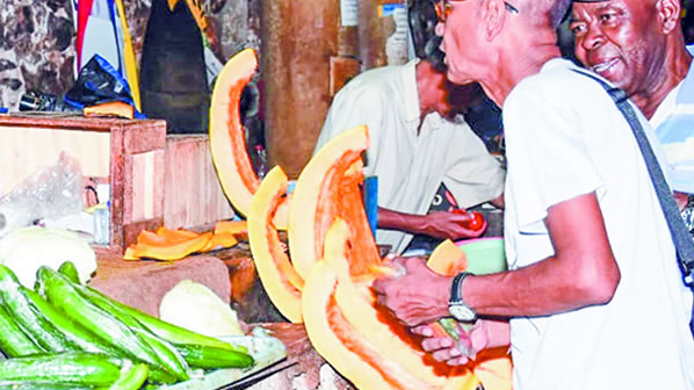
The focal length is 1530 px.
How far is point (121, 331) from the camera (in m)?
3.68
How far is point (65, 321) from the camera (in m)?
3.71
